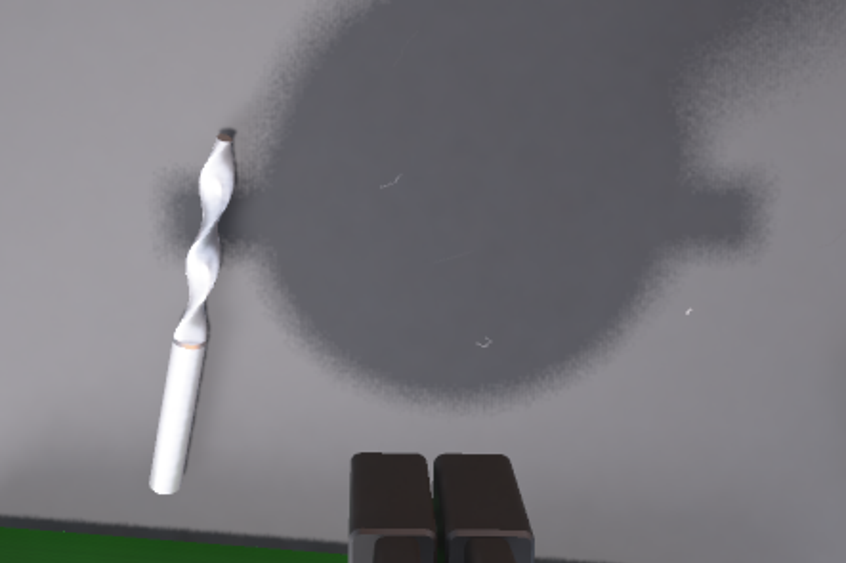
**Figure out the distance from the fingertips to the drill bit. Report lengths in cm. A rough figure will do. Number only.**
7

